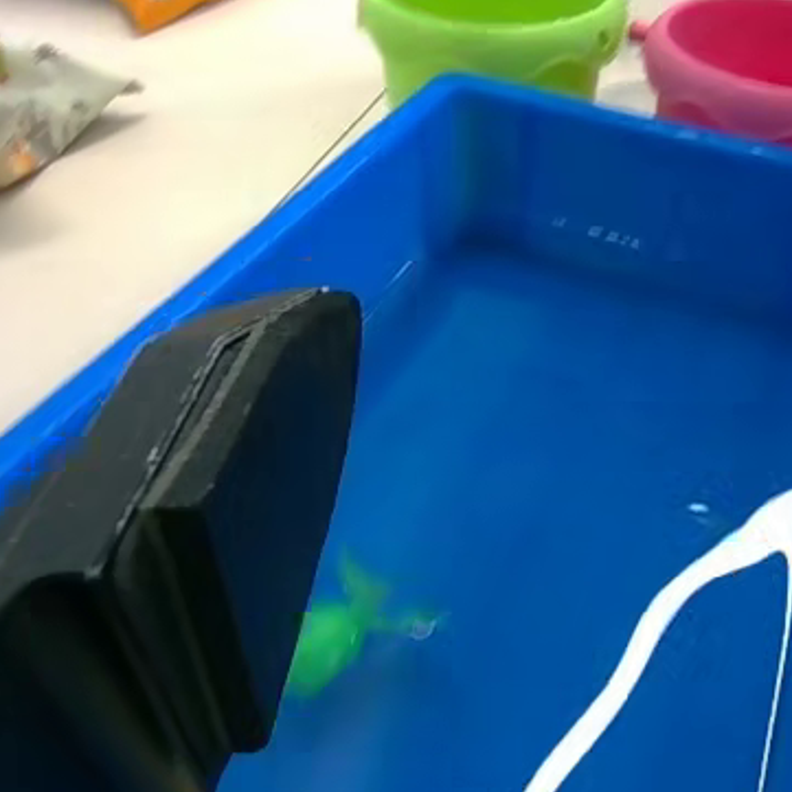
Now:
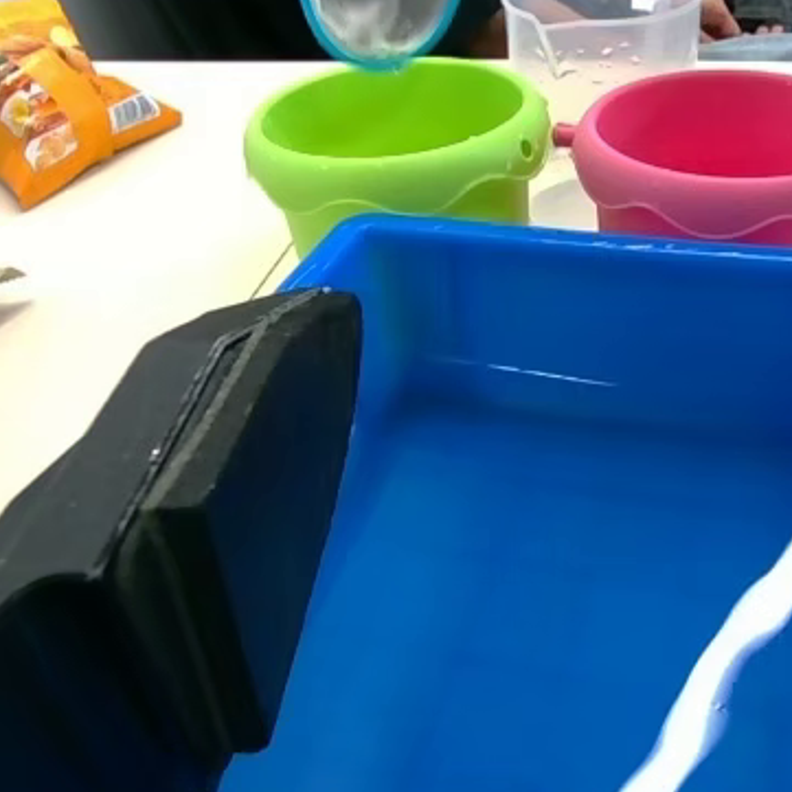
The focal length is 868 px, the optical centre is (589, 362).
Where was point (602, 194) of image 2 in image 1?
[662, 85]
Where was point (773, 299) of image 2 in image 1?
[791, 195]
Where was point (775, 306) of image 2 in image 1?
[791, 201]
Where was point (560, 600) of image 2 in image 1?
[574, 408]
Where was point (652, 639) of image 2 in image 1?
[643, 447]
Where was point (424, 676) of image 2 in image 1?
[459, 444]
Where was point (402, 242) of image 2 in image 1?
[486, 101]
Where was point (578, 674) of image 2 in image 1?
[580, 461]
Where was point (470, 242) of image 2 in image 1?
[544, 110]
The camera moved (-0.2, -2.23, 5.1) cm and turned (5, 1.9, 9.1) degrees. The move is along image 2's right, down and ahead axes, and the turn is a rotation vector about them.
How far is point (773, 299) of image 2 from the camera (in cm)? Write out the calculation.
Same point in image 1: (791, 195)
Lens distortion: small
Without the rotation = (791, 195) rotated by (-5, -1.9, -9.1) degrees = (736, 246)
Parallax in y = 246 - 299 = -53 px
Pixels from centre = 246 - 362 = -116 px
Depth = (focal length × move down - pixels from centre × move ahead) / parallax = (868 × (-2.23) - (-116) × 5.1) / (-53) = (-1935.64 - (-591.6)) / (-53) = -1344.04 / (-53) = 25.4 cm
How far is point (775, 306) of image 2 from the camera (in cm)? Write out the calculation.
Same point in image 1: (791, 201)
Lens distortion: small
Without the rotation = (791, 201) rotated by (-5, -1.9, -9.1) degrees = (737, 252)
Parallax in y = 252 - 306 = -54 px
Pixels from centre = 252 - 362 = -110 px
Depth = (focal length × move down - pixels from centre × move ahead) / parallax = (868 × (-2.23) - (-110) × 5.1) / (-54) = (-1935.64 - (-561)) / (-54) = -1374.64 / (-54) = 25.5 cm
